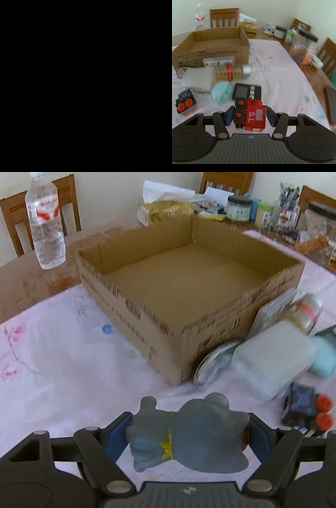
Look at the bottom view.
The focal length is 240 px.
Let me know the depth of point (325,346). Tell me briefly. About 25.3 centimeters.
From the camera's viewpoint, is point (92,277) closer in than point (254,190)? Yes.
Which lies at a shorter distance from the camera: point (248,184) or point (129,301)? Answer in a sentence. That's point (129,301).
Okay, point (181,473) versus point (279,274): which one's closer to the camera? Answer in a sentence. Point (181,473) is nearer the lens.
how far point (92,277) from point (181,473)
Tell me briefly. Around 24.5 centimeters, point to point.
